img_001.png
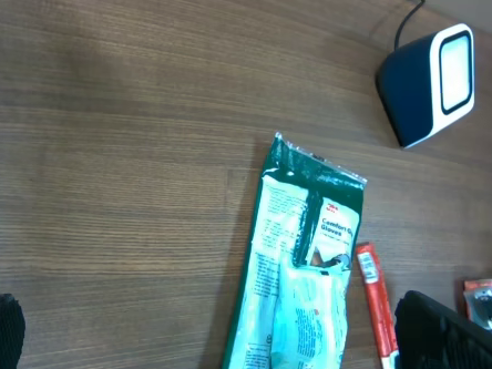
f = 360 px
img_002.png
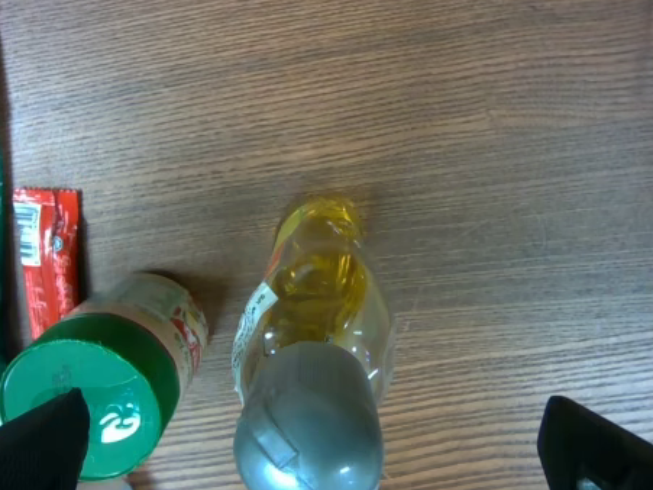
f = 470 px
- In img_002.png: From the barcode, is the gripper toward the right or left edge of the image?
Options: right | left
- right
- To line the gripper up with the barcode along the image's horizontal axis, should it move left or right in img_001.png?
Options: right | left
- right
